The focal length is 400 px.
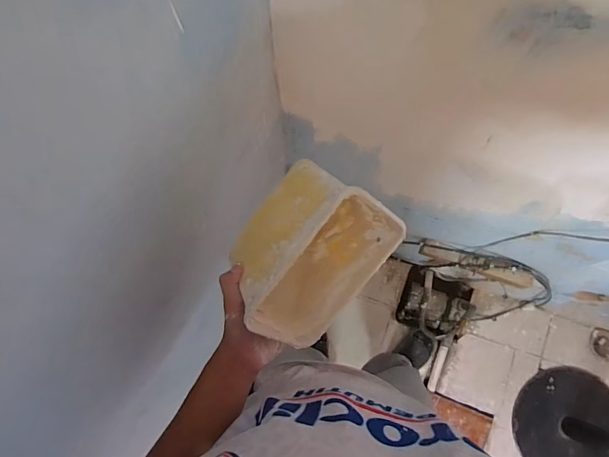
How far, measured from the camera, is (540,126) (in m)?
0.58

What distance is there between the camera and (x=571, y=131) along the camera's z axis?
56.8 centimetres

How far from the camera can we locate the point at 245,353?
481 mm

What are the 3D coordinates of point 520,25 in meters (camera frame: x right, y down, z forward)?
(0.233, -0.216, 0.443)

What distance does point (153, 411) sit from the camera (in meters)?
0.57

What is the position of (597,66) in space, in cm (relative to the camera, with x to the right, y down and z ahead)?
(32.7, -17.8, 45.5)

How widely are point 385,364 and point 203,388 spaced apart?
97.0 centimetres

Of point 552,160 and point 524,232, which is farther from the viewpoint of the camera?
point 524,232

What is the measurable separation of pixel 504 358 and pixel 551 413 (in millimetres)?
291

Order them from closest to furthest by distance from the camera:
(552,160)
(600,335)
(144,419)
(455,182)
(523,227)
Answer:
1. (144,419)
2. (552,160)
3. (455,182)
4. (523,227)
5. (600,335)

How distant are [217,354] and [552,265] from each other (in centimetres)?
119.9

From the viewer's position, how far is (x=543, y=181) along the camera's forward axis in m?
0.72

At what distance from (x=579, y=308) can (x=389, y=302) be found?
2.447 ft

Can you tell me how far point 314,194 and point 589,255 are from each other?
827 millimetres

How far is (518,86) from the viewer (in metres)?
0.52

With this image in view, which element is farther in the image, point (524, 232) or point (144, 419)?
point (524, 232)

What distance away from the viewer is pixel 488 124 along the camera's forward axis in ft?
2.08

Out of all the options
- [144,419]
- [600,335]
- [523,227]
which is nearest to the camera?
[144,419]

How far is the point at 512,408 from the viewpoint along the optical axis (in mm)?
1503

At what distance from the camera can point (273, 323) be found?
473 mm

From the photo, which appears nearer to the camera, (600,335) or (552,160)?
(552,160)

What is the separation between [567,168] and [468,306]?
3.062 feet

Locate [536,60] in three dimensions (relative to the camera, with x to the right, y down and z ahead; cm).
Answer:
(26.9, -19.3, 47.4)
